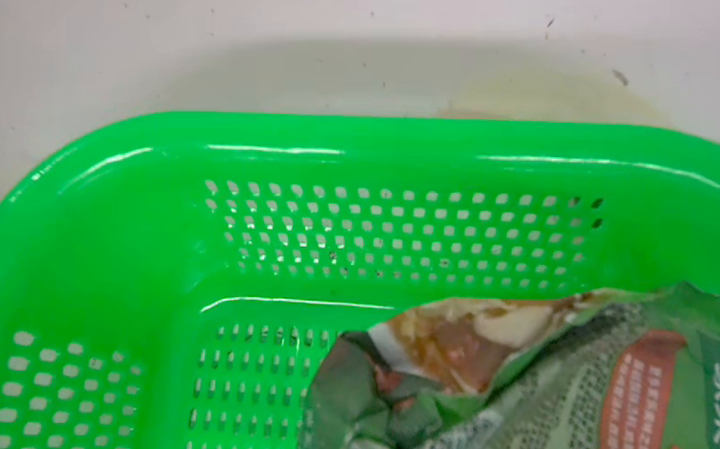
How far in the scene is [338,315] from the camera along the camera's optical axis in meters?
0.262

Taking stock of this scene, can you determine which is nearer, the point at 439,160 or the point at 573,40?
the point at 439,160

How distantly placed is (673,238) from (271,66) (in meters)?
0.195

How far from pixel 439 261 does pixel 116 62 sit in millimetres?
198

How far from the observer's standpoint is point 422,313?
12.3 cm

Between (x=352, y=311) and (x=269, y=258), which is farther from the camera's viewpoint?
(x=352, y=311)

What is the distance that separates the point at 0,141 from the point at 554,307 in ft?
0.946

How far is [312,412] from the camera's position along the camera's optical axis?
0.344 ft

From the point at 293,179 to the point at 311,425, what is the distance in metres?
0.097

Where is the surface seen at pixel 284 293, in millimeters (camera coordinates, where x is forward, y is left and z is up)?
(261, 33, -27)

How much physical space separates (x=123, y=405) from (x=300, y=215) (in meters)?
0.103

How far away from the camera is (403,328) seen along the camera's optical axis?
11.9 centimetres

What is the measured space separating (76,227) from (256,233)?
62 mm

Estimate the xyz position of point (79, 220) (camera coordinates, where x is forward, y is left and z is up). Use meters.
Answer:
(0.188, 0.089, 0.002)

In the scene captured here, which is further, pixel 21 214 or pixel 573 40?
pixel 573 40

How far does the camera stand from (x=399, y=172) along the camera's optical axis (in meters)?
0.184

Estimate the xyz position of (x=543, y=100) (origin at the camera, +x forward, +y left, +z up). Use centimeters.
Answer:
(28.7, -8.6, 5.5)

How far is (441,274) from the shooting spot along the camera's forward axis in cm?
23.7

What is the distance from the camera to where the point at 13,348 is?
18.2 centimetres

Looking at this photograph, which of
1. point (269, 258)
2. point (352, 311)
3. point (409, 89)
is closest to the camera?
point (269, 258)

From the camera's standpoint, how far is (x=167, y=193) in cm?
19.7

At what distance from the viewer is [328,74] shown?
0.297 meters

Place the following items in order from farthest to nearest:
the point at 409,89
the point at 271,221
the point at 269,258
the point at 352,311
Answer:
the point at 409,89 → the point at 352,311 → the point at 269,258 → the point at 271,221
